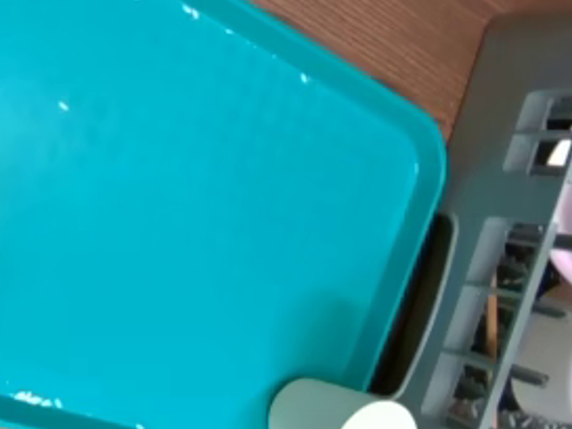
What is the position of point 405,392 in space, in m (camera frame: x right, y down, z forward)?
(0.089, 0.137, 0.540)

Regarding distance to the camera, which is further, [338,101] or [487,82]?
[487,82]

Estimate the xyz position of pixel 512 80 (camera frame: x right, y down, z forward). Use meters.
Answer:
(0.164, -0.099, 0.567)

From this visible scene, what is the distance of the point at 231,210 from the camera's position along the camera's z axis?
0.47m

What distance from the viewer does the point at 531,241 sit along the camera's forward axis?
0.51 m

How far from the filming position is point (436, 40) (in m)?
0.57

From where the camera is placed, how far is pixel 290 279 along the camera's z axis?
1.668ft

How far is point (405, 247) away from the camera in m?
0.56

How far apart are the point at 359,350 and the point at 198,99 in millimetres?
237

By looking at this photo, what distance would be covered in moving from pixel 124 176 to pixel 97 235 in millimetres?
41

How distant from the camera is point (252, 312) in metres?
0.49

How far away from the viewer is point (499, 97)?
57.0 centimetres

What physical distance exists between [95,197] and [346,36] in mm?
222

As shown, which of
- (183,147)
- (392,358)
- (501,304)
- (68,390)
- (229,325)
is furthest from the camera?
(392,358)

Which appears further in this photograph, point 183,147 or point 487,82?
point 487,82

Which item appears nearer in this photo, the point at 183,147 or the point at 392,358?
the point at 183,147

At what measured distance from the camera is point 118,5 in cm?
41.2

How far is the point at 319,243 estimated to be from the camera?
1.708 ft

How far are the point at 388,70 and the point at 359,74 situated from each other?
46 mm

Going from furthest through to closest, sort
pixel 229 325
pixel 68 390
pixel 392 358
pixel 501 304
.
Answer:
1. pixel 392 358
2. pixel 501 304
3. pixel 229 325
4. pixel 68 390

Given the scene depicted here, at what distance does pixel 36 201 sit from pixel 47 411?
0.14 m

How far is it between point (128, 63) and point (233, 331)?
7.80 inches

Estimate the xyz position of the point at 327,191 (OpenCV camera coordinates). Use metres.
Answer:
(0.028, -0.016, 0.519)
